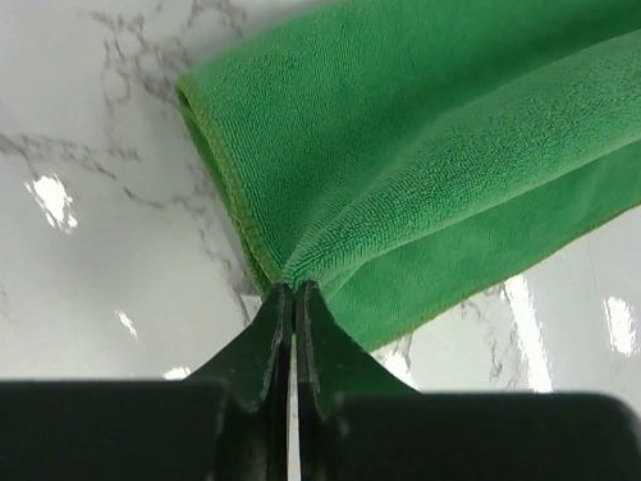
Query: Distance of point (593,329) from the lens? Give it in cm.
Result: 32.7 centimetres
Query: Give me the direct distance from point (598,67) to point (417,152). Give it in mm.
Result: 82 millimetres
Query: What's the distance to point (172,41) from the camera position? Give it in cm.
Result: 18.6 centimetres
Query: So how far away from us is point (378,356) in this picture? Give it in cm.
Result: 26.6 centimetres
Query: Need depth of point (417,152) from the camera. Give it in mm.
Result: 170 millimetres
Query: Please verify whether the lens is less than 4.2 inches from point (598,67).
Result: no
